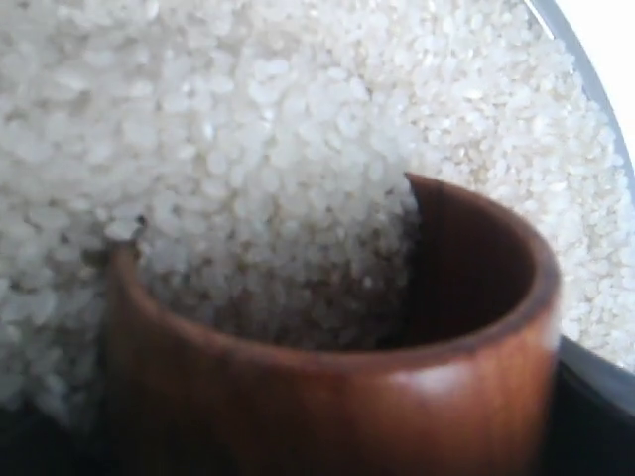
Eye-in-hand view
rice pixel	(248, 149)
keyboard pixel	No keyboard in this image.
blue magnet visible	0.
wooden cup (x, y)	(397, 397)
